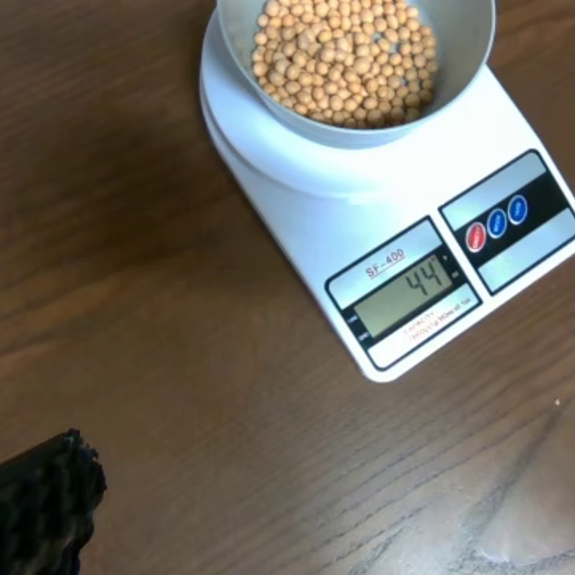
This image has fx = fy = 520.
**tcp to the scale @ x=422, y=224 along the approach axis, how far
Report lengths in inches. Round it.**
about 7 in

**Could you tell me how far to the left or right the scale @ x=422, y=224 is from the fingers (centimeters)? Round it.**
4 cm to the right

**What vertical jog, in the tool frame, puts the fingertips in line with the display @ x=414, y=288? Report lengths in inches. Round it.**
2 in down

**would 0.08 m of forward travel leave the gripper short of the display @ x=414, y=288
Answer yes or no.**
yes

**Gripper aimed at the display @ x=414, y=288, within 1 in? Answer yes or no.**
no

